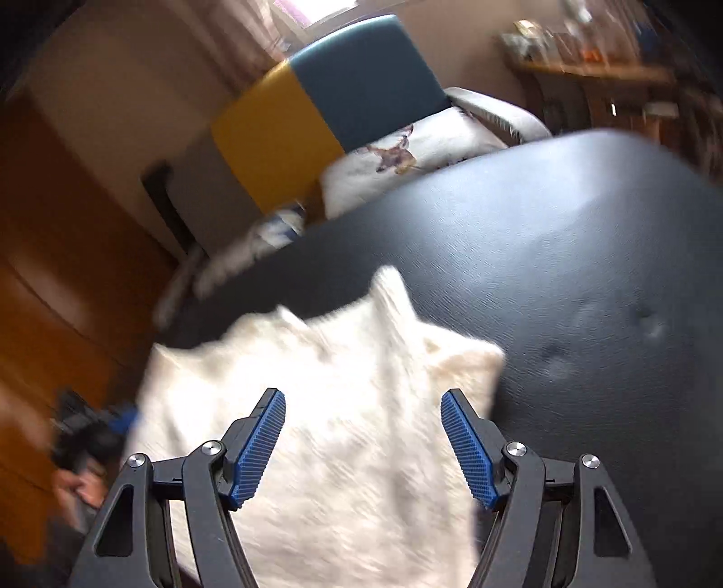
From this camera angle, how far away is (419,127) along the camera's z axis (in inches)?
23.95

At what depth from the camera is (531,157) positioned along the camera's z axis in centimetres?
26.4

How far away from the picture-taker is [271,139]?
746 mm

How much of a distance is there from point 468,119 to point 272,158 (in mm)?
615

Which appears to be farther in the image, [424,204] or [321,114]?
[321,114]

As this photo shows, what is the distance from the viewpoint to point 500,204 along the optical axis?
0.803ft

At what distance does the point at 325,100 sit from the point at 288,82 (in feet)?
0.462

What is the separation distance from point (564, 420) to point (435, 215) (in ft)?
0.781

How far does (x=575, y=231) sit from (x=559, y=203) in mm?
45

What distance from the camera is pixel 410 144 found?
23.24 inches

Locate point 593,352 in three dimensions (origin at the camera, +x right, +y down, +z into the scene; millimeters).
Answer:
(150, 23, 131)

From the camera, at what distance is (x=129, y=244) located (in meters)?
1.079

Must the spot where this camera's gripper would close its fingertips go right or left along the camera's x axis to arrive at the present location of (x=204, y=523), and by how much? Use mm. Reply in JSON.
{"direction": "left", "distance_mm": 36}

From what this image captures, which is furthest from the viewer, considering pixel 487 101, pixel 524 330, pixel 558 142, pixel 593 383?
pixel 487 101

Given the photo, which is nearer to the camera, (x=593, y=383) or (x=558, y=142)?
(x=593, y=383)

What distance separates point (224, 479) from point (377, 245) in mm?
280

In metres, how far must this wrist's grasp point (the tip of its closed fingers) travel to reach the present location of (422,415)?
0.044

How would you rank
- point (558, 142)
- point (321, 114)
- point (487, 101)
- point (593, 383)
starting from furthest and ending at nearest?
point (321, 114)
point (487, 101)
point (558, 142)
point (593, 383)

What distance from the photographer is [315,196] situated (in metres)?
0.872

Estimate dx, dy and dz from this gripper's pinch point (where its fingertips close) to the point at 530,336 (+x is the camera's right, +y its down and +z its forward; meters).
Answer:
(0.113, -0.023, 0.032)

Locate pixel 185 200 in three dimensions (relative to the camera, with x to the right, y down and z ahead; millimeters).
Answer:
(-708, -468, 909)

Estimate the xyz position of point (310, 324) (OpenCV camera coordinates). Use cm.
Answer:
(-4.9, 0.9, 27.9)

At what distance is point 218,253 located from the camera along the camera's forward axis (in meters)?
0.990

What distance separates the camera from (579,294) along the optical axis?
15.4 cm

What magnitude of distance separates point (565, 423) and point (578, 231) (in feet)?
0.531

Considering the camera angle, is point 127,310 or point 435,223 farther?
point 127,310

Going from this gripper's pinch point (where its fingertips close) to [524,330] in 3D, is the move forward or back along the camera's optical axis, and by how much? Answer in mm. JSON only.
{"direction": "forward", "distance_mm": 36}
